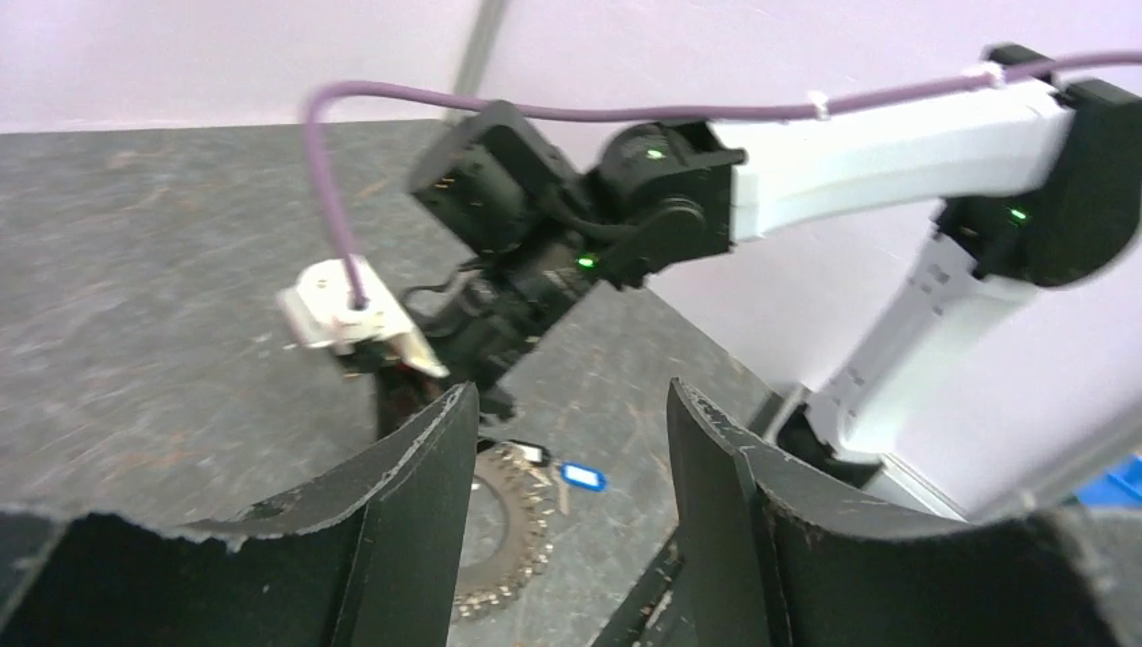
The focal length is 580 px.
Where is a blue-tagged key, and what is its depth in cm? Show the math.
Location: (585, 477)
Opposite edges: (560, 470), (604, 483)
Apparent size = √((604 − 560)² + (483 − 470)²) = 46 px
True size ≈ 4.5 cm
Depth = focal length × true size / apparent size = 580 × 4.5 / 46 = 56.7 cm
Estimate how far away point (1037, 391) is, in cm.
69.1
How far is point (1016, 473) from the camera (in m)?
0.732
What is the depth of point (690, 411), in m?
0.123
